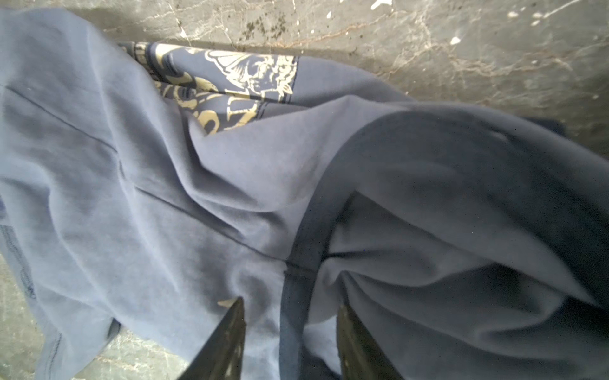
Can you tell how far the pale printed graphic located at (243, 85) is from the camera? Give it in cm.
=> About 13.1cm.
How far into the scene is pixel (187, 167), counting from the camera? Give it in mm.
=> About 109mm.
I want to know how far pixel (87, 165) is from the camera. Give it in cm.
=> About 13.0cm.
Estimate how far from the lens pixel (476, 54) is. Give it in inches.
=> About 4.5in.
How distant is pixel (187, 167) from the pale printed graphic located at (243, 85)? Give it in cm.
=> About 5.9cm.
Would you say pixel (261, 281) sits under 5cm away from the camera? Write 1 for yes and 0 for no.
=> 0
